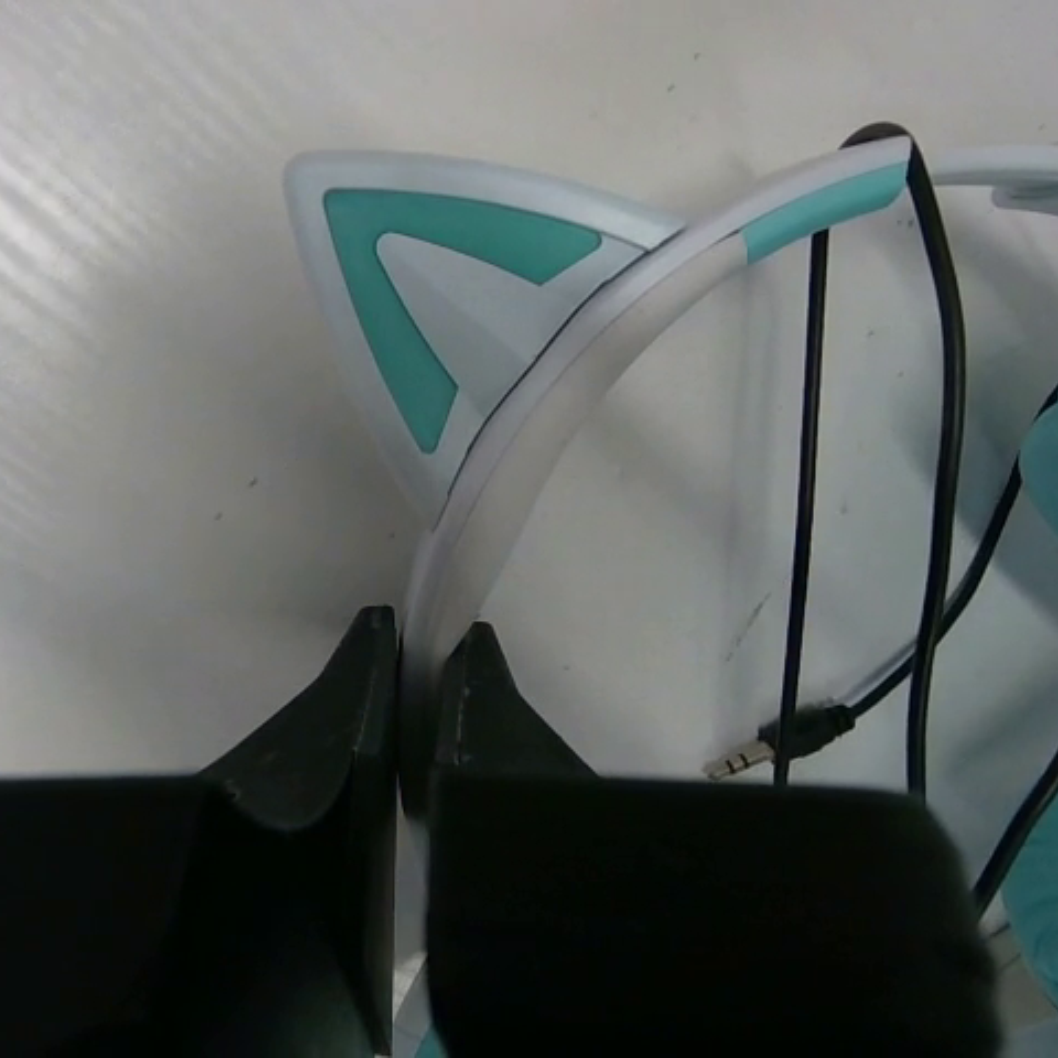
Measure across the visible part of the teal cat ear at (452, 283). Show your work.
Actual size ≈ 3.9 cm
Endpoints: (304, 156), (537, 355)
Size in the image = sqrt((537 - 304)^2 + (355 - 156)^2) = 306 px
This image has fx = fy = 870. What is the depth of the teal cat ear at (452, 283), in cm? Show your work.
Distance = focal length * actual size / size in the image = 870 * 3.9 / 306 = 11.1 cm
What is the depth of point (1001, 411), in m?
0.185
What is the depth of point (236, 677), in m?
0.149
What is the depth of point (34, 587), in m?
0.135
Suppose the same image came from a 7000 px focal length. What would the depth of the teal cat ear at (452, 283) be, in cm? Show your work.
Distance = focal length * actual size / size in the image = 7000 * 3.9 / 306 = 89.2 cm
